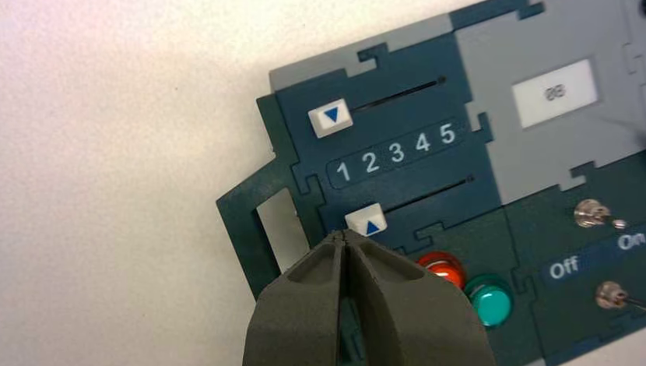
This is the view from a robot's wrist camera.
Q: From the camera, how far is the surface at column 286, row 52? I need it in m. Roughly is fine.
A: around 0.25 meters
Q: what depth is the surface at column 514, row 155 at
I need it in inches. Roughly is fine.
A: around 7 inches
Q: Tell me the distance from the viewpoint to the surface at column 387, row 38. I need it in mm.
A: around 172 millimeters
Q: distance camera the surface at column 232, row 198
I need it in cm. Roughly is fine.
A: around 17 centimeters
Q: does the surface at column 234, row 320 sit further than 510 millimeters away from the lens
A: nope
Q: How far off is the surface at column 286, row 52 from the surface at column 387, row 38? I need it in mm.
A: around 102 millimeters
